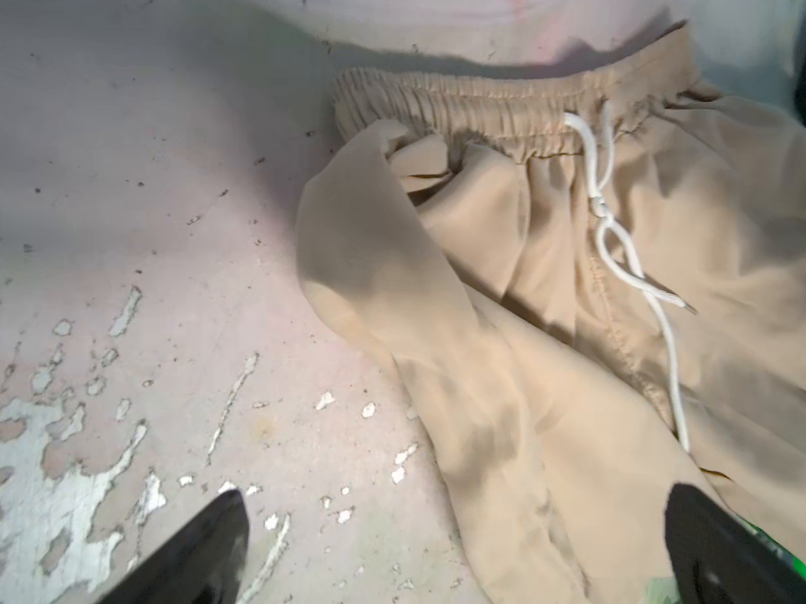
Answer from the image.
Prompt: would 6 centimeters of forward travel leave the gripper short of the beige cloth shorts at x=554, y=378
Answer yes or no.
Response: yes

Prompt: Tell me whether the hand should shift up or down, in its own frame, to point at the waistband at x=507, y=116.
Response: up

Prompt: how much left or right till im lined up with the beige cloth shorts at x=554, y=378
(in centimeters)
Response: 5.5 to the right

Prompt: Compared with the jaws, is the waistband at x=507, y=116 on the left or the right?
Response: right

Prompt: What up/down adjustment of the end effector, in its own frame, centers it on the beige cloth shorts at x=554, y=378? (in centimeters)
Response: 7.0 down

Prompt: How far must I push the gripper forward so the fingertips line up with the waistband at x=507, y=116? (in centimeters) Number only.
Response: 17.5

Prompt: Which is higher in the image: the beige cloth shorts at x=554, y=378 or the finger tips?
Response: the beige cloth shorts at x=554, y=378

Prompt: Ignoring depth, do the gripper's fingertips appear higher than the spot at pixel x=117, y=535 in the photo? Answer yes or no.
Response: yes

